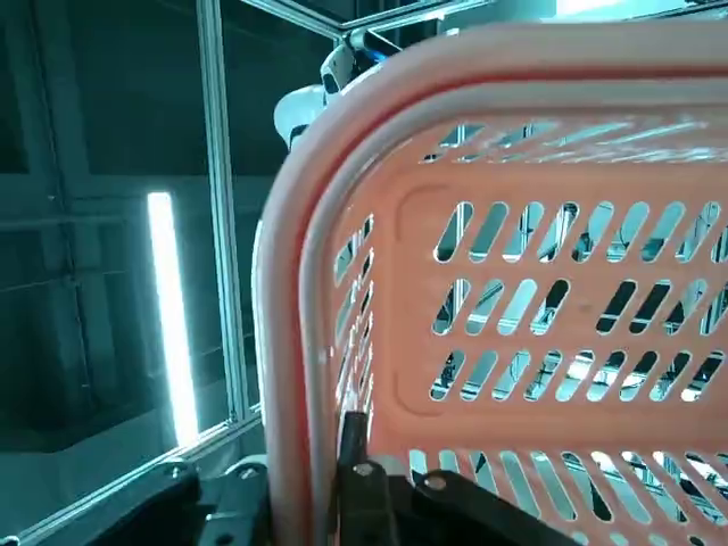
Between the surface at <445, 267> and the surface at <259, 505>, the lens is nearest to the surface at <259, 505>.
In this photo, of the surface at <396, 82> and the surface at <415, 400>, the one closer to the camera is the surface at <396, 82>.
Looking through the camera, the surface at <388, 273> is about 23.1 cm away.
